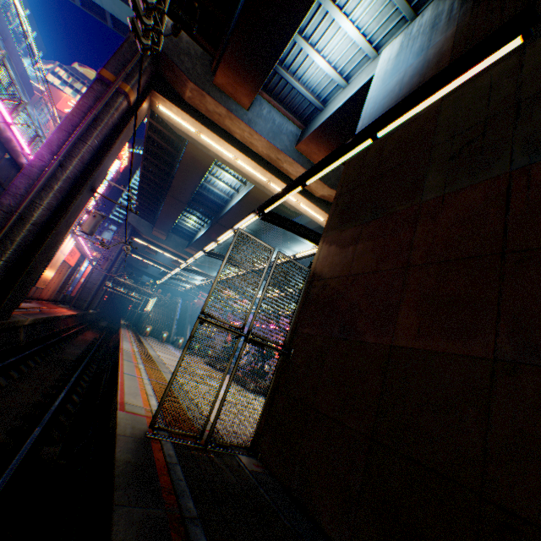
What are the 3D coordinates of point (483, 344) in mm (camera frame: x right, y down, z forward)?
(2774, 965, 3529)

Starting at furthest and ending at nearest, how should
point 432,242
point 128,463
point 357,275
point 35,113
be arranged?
point 35,113
point 357,275
point 432,242
point 128,463

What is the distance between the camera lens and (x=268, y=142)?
15.2 metres

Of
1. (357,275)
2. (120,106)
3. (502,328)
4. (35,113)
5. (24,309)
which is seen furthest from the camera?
(35,113)

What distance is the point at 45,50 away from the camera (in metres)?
72.1

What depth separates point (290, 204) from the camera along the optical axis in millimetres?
18828

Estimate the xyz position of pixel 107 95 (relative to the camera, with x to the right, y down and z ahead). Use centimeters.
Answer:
(-703, -757, 1168)

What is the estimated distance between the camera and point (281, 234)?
32969 millimetres

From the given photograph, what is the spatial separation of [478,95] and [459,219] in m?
3.07

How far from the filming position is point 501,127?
4.78m

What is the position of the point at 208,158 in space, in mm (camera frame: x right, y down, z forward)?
(-4544, -8191, 19781)

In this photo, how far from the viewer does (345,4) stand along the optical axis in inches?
415

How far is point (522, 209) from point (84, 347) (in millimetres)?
22951

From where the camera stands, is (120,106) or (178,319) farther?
(178,319)

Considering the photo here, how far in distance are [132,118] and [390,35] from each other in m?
12.0

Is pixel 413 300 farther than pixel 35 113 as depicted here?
No

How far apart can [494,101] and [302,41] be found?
10.00 m

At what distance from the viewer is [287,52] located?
1288 centimetres

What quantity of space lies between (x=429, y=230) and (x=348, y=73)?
11384 millimetres

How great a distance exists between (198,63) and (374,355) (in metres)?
15.8

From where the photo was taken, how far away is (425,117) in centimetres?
673

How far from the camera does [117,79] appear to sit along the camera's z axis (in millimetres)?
11953

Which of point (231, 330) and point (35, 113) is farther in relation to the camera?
point (35, 113)
